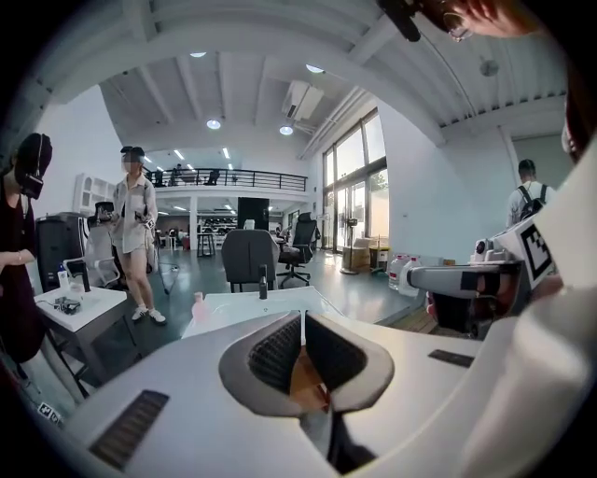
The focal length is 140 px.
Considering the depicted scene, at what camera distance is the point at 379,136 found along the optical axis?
3014 millimetres

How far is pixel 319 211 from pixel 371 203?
2.554 m

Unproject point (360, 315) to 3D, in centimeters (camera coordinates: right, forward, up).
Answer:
(62.1, 130.2, -77.2)

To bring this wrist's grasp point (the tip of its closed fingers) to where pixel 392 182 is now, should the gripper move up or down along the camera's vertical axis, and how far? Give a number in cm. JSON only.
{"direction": "up", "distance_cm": 129.5}

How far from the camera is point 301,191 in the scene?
257.05 inches

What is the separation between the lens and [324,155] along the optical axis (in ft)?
18.970

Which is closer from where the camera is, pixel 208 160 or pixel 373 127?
pixel 373 127

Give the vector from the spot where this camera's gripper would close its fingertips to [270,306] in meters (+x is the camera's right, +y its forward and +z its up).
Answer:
(-0.154, 0.518, -0.261)

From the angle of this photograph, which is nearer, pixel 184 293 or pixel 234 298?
pixel 234 298

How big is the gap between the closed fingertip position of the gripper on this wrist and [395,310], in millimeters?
1739

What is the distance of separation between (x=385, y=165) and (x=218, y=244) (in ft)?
22.634

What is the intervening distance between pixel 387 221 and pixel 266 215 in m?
2.912

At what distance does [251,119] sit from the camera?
507.9cm

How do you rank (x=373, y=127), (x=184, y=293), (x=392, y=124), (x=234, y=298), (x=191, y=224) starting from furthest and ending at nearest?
(x=191, y=224) → (x=373, y=127) → (x=392, y=124) → (x=184, y=293) → (x=234, y=298)

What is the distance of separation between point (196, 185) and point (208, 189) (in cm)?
63.0

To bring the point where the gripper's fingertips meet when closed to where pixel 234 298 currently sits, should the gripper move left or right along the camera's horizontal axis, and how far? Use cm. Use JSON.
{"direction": "left", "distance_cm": 35.0}

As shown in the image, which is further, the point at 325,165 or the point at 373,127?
the point at 325,165

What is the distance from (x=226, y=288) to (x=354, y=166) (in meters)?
4.778

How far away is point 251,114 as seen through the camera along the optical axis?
4.790 metres

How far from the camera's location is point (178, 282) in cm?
181.0

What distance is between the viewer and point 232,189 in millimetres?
5587

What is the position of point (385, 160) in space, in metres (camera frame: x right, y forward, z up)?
(2.106, 2.905, 2.003)

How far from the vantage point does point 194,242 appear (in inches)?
205.65

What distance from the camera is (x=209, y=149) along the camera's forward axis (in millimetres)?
5254

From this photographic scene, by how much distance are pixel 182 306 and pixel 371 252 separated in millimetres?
3330

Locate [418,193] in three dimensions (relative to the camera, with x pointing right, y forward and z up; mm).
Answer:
(2152, 2068, 863)

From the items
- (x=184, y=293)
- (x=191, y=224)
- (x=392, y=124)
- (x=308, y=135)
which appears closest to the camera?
(x=184, y=293)
